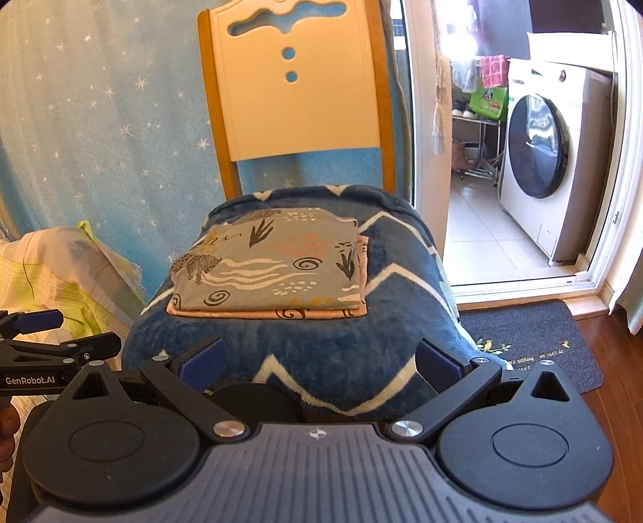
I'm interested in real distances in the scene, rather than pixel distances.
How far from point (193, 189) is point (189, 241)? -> 14.4 cm
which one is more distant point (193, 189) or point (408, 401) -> point (193, 189)
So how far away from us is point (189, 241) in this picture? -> 75.2 cm
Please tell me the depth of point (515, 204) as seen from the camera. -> 136.0 cm
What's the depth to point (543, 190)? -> 102.8 cm
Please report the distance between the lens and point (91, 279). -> 51.4 cm
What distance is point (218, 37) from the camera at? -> 46.0 cm
